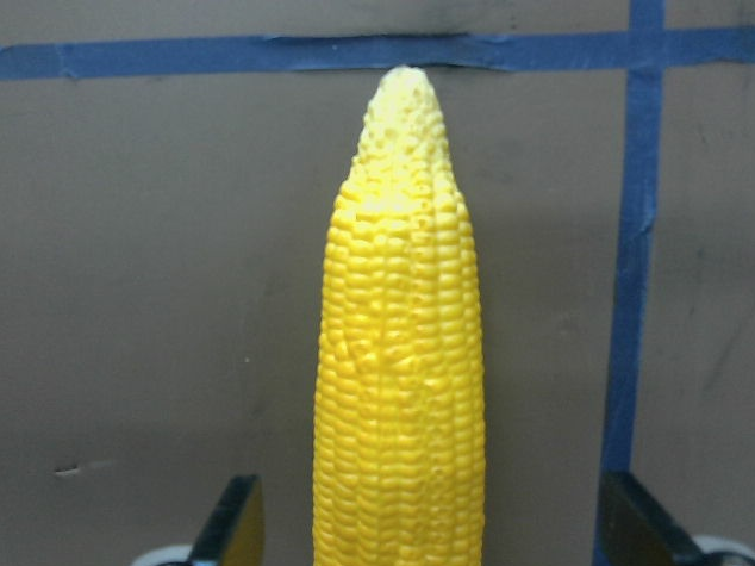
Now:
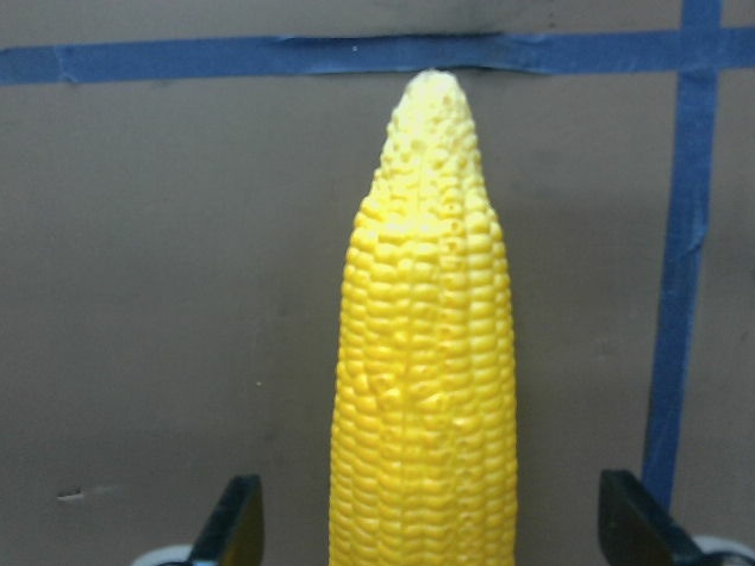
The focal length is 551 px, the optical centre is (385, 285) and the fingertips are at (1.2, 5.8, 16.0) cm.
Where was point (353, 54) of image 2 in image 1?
[333, 52]
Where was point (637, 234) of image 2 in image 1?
[594, 217]
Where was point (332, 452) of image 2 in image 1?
[316, 417]
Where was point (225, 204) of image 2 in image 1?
[215, 190]
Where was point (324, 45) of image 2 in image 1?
[307, 44]
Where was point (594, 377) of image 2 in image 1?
[557, 350]
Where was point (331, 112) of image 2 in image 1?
[313, 106]
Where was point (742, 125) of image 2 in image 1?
[685, 118]
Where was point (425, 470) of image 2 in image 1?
[399, 426]
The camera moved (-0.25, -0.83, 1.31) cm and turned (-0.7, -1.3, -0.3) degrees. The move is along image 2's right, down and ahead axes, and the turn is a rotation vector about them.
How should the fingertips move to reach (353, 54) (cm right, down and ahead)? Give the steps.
Match in image 1: (333, 52)
Lens distortion: small
With the camera's turn undone = (333, 52) rotated by (0.7, 1.3, 0.3) degrees = (347, 44)
Parallax in y = 44 - 54 = -10 px
Pixels from centre = 44 - 285 = -241 px
Depth = (focal length × move down - pixels from centre × move ahead) / parallax = (551 × (-0.83) - (-241) × 1.31) / (-10) = (-457.33 - (-315.71)) / (-10) = -141.62 / (-10) = 14.2 cm
Right of the camera = (x - centre x) × depth / focal length = (353 - 385) × 14.2 / 551 = -0.8 cm
Down from the camera = (y - centre y) × depth / focal length = (54 - 285) × 14.2 / 551 = -6.0 cm
From the fingertips = (right, down, depth) - fingertips = (-0.8, -6.0, 14.2) - (1.2, 5.8, 16.0) = (-2.0, -11.8, -1.8) cm
Would closing now pinch that exact spot? no
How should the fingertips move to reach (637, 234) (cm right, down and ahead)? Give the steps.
Match in image 1: (594, 217)
Lens distortion: small
With the camera's turn undone = (594, 217) rotated by (0.7, 1.3, 0.3) degrees = (609, 211)
Parallax in x = 609 - 637 = -28 px
Pixels from centre = 609 - 385 = 224 px
Depth = (focal length × move right - pixels from centre × move ahead) / parallax = (551 × (-0.25) - 224 × 1.31) / (-28) = (-137.75 - 293.44) / (-28) = -431.19 / (-28) = 15.4 cm
Right of the camera = (x - centre x) × depth / focal length = (637 - 385) × 15.4 / 551 = 7.0 cm
Down from the camera = (y - centre y) × depth / focal length = (234 - 285) × 15.4 / 551 = -1.4 cm
From the fingertips = (right, down, depth) - fingertips = (7.0, -1.4, 15.4) - (1.2, 5.8, 16.0) = (5.8, -7.2, -0.6) cm
Would closing now pinch that exact spot? no
